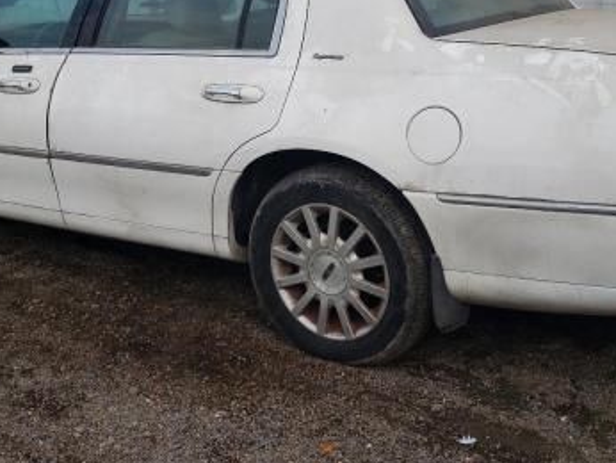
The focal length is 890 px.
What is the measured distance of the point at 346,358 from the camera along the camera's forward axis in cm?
331

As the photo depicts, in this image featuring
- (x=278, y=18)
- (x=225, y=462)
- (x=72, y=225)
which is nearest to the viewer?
(x=225, y=462)

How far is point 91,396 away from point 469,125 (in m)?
1.62

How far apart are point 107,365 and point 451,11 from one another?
1837mm

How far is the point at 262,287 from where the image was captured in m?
3.46

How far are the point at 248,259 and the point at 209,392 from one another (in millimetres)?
585

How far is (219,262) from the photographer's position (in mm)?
4492

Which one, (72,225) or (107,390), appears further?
(72,225)

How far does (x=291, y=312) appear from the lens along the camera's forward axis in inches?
134

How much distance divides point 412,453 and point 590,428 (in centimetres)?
59

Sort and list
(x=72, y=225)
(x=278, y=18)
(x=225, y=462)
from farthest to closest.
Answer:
(x=72, y=225) → (x=278, y=18) → (x=225, y=462)

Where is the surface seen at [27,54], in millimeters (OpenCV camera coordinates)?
(-1267, -801, 4011)

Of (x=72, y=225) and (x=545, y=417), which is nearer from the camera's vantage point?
(x=545, y=417)

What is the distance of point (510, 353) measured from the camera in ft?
11.2

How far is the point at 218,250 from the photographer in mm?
3563

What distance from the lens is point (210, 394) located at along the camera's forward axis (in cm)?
318

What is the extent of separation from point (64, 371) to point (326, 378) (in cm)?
99

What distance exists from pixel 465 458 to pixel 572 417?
1.44ft

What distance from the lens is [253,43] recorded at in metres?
3.35

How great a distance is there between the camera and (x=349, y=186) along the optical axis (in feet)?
10.2

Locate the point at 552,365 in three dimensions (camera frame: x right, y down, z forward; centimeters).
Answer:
(89, 49, 329)

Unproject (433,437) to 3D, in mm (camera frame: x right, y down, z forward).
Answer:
(397, 648, 2868)

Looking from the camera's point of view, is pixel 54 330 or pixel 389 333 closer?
pixel 389 333
